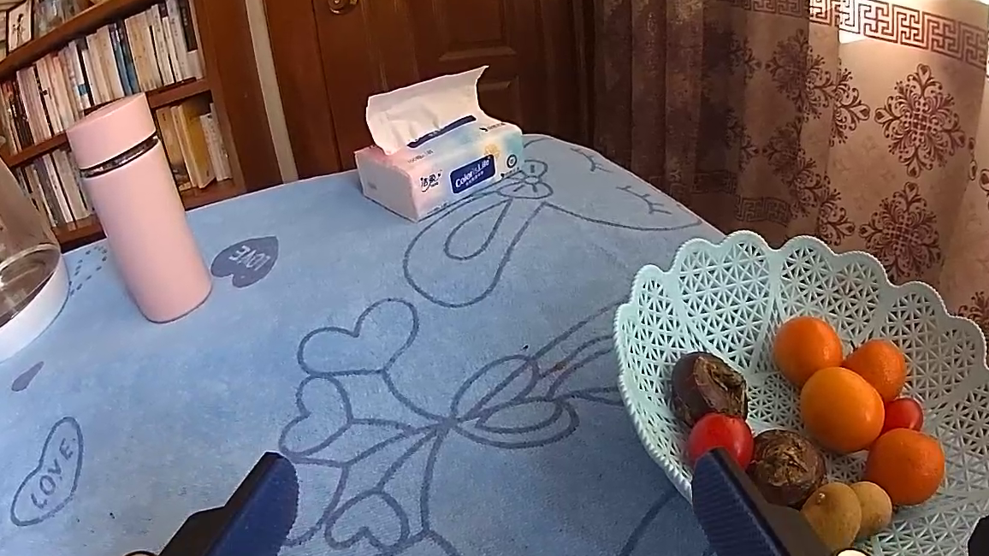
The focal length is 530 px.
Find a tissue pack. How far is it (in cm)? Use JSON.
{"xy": [458, 159], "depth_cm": 42.0}
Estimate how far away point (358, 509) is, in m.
0.21
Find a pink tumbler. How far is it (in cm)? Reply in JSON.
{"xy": [116, 147], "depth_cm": 26.1}
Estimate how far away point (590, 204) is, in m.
0.41
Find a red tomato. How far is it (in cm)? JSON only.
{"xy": [715, 429], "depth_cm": 18.8}
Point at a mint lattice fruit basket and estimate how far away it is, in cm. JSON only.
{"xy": [725, 298], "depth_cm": 26.7}
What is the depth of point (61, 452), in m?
0.23
